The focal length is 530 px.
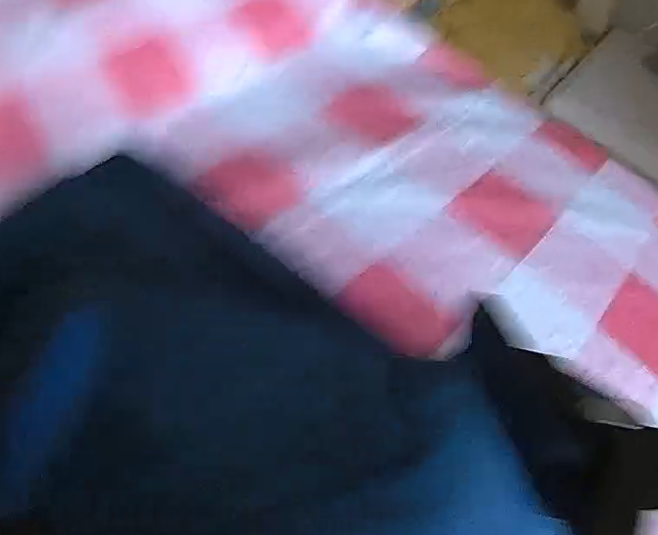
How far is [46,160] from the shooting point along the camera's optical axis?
0.29 metres

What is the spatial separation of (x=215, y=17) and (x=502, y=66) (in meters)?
0.49

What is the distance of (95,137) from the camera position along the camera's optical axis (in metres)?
0.31

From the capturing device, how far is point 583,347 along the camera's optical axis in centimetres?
26.6

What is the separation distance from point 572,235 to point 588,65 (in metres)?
0.57

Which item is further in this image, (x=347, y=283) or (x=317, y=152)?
(x=317, y=152)

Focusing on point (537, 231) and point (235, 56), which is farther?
point (235, 56)

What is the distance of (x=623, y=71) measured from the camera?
737mm

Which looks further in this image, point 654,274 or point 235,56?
point 235,56

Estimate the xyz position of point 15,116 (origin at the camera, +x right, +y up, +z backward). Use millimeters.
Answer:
(-200, 90, -292)

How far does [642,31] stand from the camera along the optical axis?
81.5 centimetres

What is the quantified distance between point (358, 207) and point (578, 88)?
556 millimetres

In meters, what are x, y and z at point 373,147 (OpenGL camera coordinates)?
(0.029, 0.076, -0.338)

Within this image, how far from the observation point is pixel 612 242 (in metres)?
0.31

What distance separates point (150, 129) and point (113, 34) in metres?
0.09

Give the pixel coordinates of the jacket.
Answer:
(242, 424)

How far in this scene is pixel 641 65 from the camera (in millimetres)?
755

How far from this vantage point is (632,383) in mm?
256
